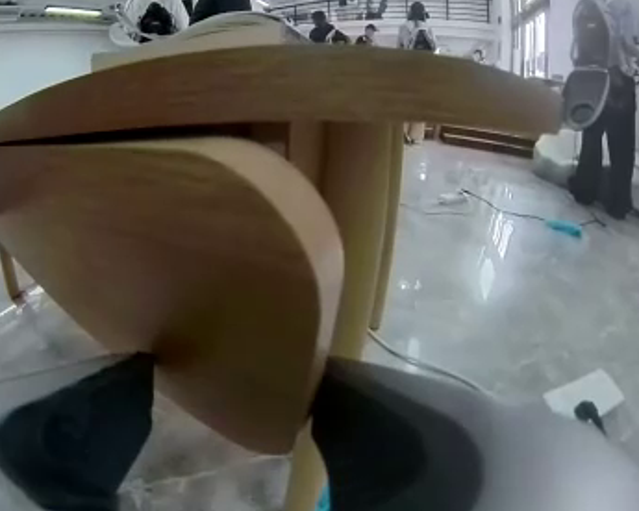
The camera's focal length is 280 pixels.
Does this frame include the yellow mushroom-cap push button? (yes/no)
no

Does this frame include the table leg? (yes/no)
yes

